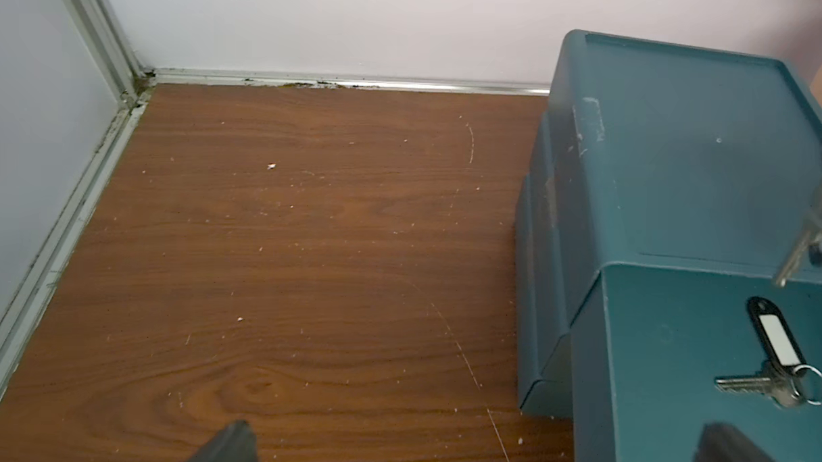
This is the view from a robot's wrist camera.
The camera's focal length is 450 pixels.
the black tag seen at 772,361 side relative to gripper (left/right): Right
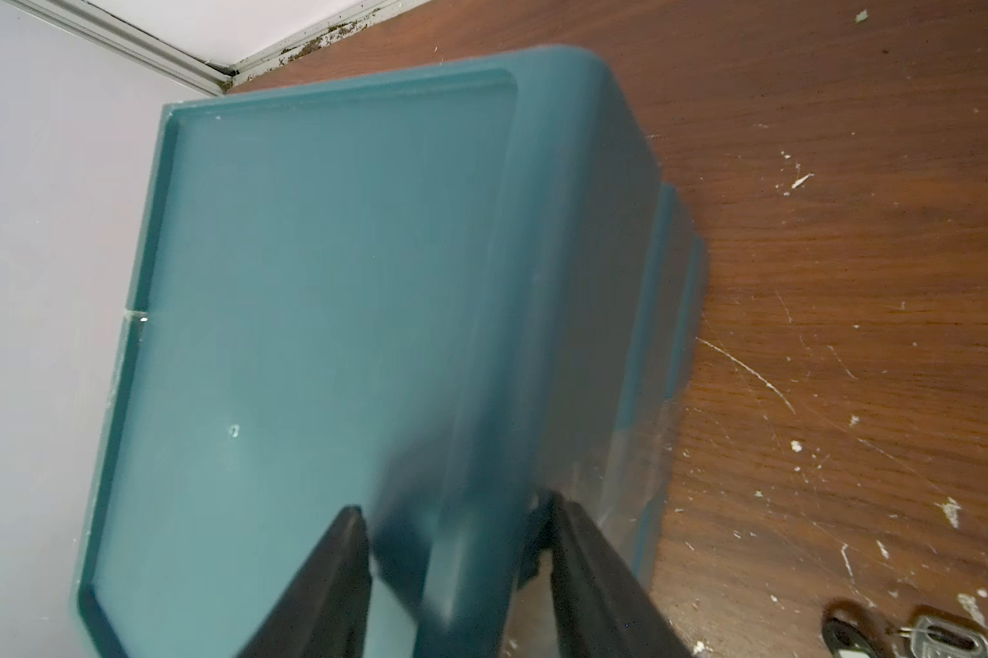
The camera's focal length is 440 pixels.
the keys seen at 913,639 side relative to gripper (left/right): Right
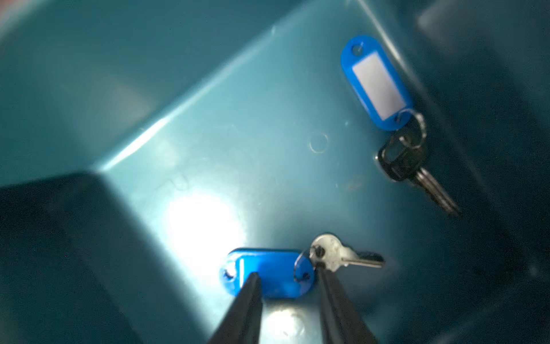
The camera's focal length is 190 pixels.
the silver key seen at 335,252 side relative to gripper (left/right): Right
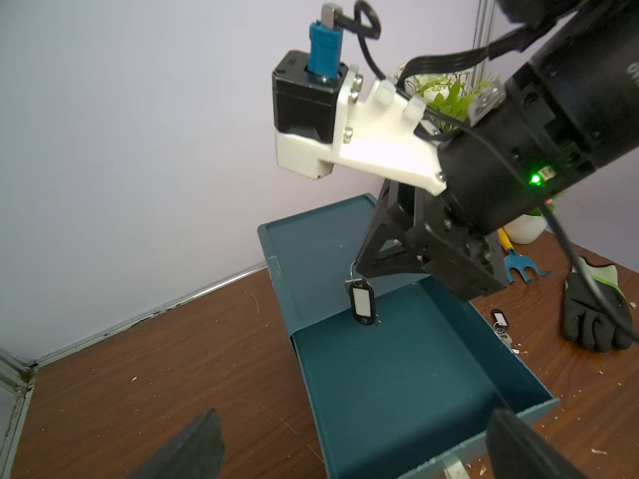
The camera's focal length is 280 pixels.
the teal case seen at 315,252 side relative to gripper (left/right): Left
